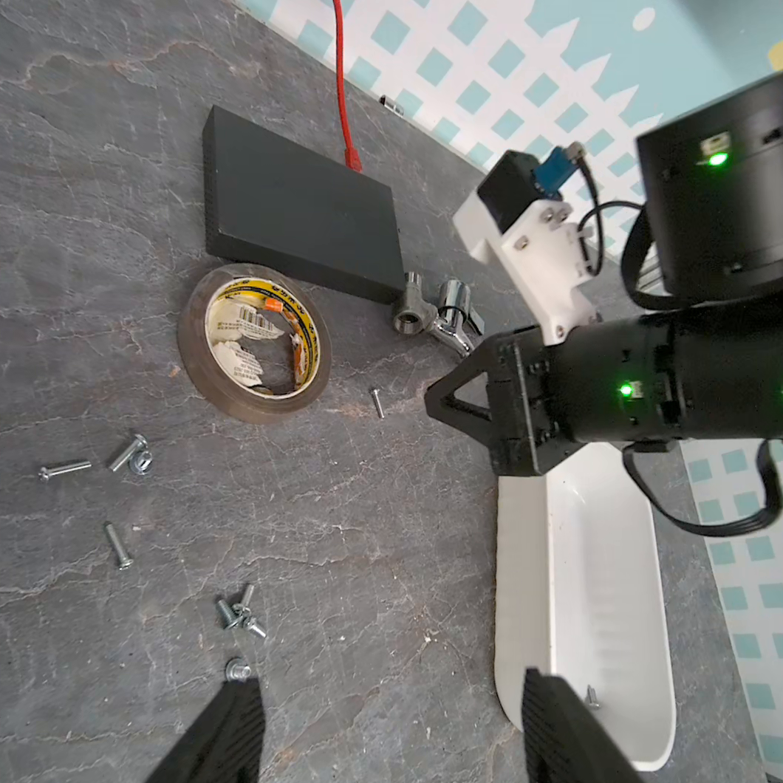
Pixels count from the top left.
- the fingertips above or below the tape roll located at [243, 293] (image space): Below
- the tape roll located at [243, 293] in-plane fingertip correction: Left 94 mm / up 15 mm
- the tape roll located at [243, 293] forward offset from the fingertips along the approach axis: 272 mm
